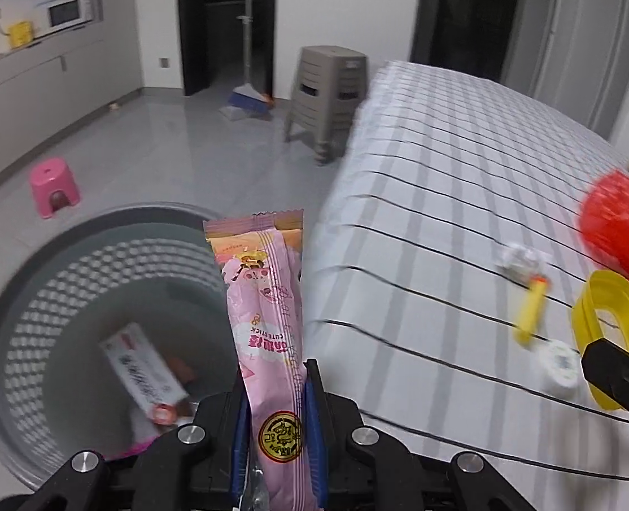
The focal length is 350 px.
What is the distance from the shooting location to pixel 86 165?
171.9cm

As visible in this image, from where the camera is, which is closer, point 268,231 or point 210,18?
point 268,231

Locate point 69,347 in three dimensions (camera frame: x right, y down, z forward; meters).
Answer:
(-0.260, 0.095, 0.292)

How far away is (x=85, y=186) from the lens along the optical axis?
1561 millimetres

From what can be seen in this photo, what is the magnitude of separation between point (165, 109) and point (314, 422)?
279.5 centimetres

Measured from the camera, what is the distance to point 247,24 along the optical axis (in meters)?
1.812

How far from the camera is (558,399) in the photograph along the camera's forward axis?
0.573ft

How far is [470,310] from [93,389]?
393 millimetres

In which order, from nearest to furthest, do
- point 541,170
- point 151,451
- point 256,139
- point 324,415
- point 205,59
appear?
point 151,451, point 324,415, point 541,170, point 256,139, point 205,59

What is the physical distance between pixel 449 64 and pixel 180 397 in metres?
3.732

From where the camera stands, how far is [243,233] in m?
0.138

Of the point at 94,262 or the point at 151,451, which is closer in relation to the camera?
the point at 151,451

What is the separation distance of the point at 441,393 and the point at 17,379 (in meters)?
0.333

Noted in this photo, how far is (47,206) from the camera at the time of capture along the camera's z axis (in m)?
1.333

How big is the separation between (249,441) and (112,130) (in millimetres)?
2610

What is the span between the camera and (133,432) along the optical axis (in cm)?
35.7

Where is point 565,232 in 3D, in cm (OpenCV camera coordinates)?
(28.7, -3.2, 31.9)

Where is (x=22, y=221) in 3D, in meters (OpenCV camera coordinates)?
(-1.499, -0.214, 1.320)

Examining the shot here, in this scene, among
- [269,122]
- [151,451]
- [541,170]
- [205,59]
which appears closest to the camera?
[151,451]

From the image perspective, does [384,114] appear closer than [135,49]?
Yes

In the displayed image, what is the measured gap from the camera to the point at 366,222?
27.5 cm

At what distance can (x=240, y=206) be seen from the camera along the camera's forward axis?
151.5cm

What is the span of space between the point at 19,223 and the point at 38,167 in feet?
1.025
